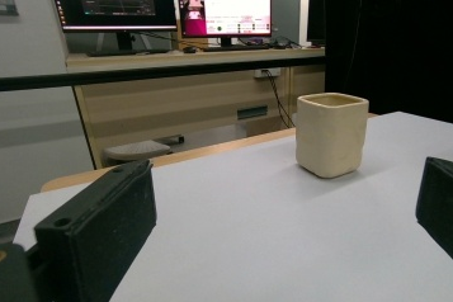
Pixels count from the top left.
Operator: Planning a pinch grasp on the cup near (330,133): how wide is it in m? Reply in plain English.
Robot: Around 0.096 m across.
